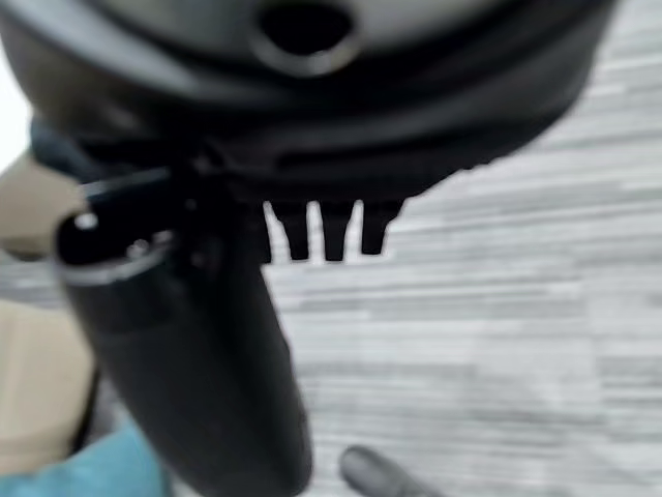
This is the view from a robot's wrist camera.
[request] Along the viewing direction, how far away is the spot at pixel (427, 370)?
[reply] It's 575 mm away.
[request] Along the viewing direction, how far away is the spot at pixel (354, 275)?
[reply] It's 671 mm away.
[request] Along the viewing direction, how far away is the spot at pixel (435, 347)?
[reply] It's 583 mm away.
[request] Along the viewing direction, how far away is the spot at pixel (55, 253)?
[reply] It's 74 mm away.
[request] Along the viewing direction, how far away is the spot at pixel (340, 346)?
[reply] It's 633 mm away.
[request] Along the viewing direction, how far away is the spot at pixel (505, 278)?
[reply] It's 592 mm away.
